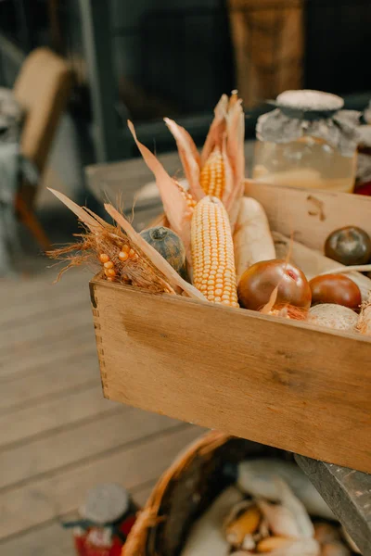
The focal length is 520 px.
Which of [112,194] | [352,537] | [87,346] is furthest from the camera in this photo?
[87,346]

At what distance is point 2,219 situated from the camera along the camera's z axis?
2.53 meters

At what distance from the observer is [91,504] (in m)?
1.12

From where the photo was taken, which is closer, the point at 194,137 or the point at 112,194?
the point at 112,194

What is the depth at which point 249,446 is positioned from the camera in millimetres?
1136

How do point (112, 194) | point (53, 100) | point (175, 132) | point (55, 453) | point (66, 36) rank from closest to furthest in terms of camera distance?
1. point (175, 132)
2. point (112, 194)
3. point (55, 453)
4. point (53, 100)
5. point (66, 36)

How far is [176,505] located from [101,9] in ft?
6.08

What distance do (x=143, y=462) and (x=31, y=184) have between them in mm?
1555

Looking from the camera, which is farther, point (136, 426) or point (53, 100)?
point (53, 100)

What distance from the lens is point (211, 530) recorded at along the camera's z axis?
1036 mm

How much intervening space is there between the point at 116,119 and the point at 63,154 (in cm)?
118

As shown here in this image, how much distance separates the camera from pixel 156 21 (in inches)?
133

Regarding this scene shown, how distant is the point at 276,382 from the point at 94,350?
1.51 metres

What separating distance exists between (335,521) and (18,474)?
36.0 inches

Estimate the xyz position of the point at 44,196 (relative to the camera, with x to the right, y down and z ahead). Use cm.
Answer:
(-94, -54, 349)

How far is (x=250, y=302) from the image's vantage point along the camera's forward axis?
0.69 meters

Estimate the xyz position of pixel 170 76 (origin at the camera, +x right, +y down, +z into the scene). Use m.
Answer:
(-0.10, -1.37, 3.55)

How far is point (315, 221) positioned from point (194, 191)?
22 centimetres

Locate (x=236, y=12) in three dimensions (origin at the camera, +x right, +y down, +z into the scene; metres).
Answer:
(0.28, -1.45, 2.84)

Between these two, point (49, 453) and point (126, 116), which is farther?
point (126, 116)

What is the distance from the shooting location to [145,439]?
5.36 feet

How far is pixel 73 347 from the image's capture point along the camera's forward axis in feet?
6.76

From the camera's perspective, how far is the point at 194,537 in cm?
104
